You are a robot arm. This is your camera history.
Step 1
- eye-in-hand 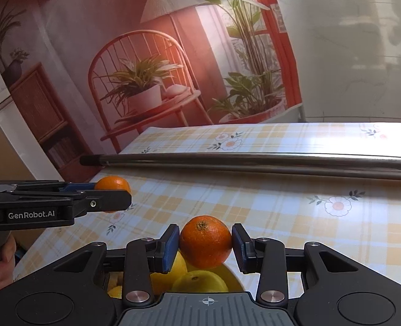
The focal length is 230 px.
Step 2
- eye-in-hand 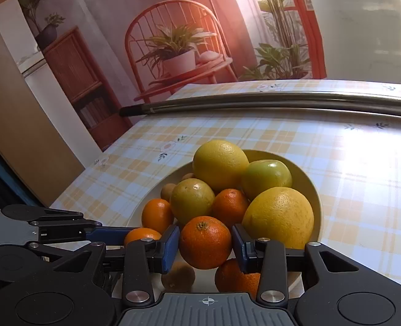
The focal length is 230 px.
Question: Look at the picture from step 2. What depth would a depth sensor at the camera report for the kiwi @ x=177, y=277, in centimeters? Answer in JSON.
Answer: {"result_cm": 17.4}

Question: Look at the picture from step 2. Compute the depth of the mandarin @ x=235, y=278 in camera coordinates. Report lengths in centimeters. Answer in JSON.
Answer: {"result_cm": 12.3}

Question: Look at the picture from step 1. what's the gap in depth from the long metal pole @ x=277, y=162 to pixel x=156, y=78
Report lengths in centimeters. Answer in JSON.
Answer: {"result_cm": 57.8}

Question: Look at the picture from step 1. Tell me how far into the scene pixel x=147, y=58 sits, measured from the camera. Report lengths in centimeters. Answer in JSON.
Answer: {"result_cm": 81.7}

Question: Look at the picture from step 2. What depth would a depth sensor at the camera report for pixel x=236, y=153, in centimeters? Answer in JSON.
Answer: {"result_cm": 23.0}

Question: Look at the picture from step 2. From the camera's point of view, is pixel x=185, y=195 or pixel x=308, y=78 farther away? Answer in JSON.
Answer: {"result": "pixel x=308, y=78"}

